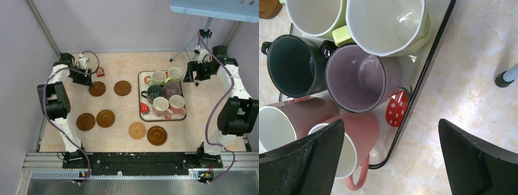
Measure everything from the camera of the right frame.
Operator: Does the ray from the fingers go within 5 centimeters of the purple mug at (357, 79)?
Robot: No.
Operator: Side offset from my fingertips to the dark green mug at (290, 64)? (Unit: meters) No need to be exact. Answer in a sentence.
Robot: The lateral shift required before the jaws line up with the dark green mug at (290, 64) is 0.17 meters left.
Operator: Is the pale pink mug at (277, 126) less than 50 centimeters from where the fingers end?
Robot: Yes.
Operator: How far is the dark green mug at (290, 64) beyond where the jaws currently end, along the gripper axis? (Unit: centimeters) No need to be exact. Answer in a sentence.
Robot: For the fingertips to be even with the dark green mug at (290, 64), the arm must advance 15 centimeters.
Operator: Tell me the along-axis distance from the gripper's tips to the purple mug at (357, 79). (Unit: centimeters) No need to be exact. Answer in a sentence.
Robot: In the pointing direction, the distance still to close between the jaws and the purple mug at (357, 79) is 14 centimeters.
